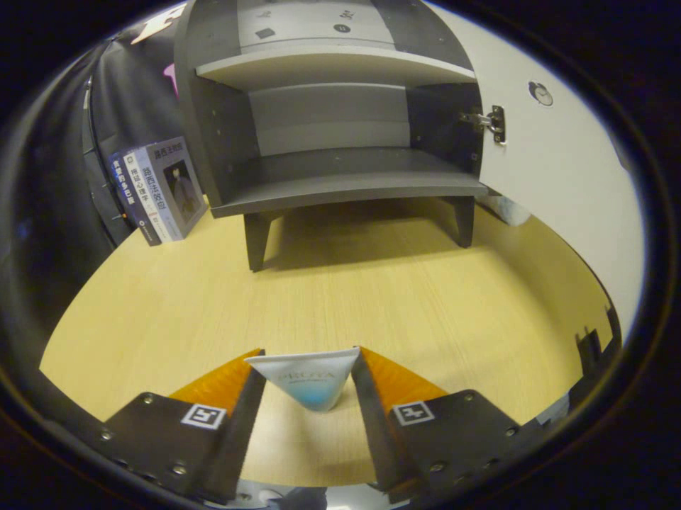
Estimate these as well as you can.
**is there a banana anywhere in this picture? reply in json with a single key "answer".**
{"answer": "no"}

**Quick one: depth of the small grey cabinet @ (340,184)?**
Relative to the camera, the small grey cabinet @ (340,184) sits at a depth of 259 millimeters.

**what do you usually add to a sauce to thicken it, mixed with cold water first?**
cornstarch

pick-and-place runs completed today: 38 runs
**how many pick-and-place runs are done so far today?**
38 runs have been completed today.

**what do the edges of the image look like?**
they're dark and curved, like a fisheye lens view.

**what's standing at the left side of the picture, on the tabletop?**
it's a few books standing upright.

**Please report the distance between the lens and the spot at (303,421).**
From the viewpoint of this photo, the spot at (303,421) is 154 millimeters away.

